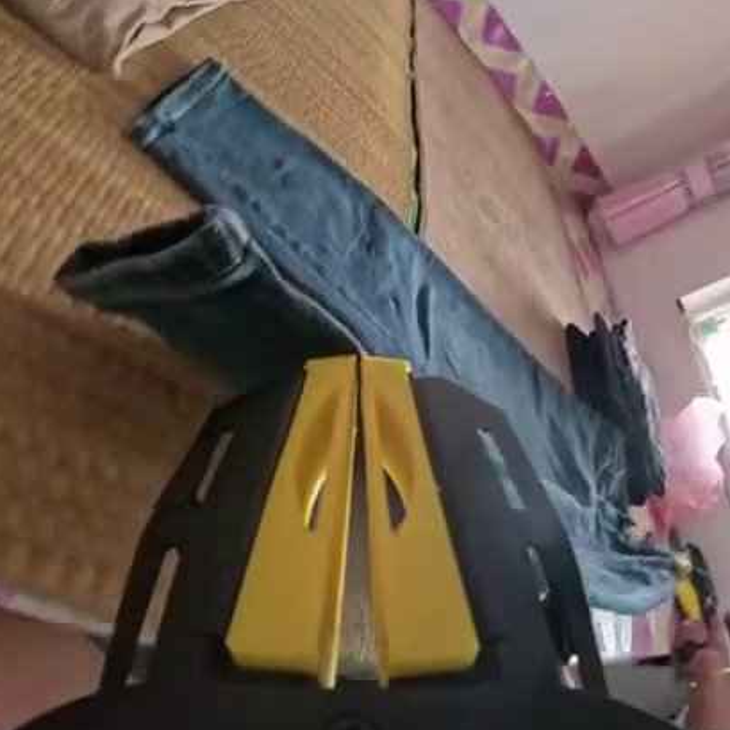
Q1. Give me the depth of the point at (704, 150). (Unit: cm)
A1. 305.0cm from the camera.

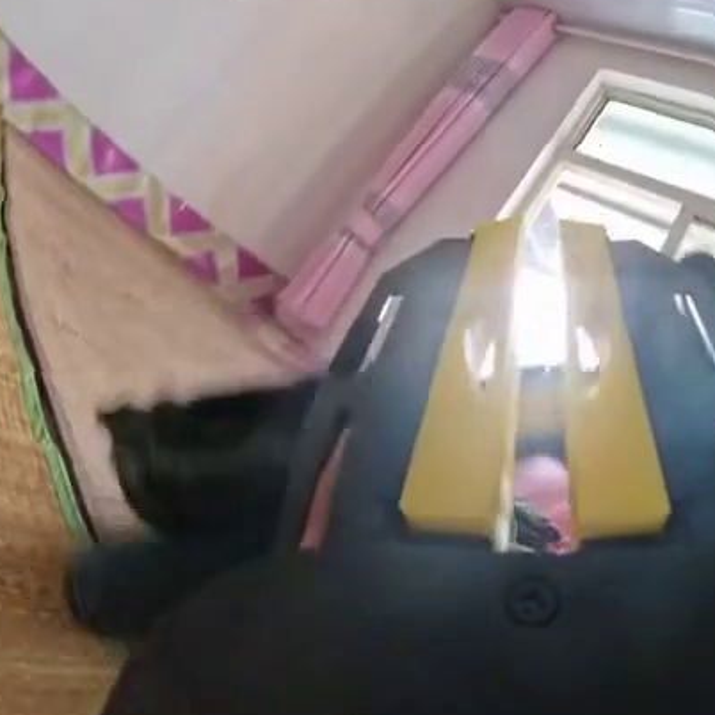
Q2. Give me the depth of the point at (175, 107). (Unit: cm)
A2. 260.6cm from the camera.

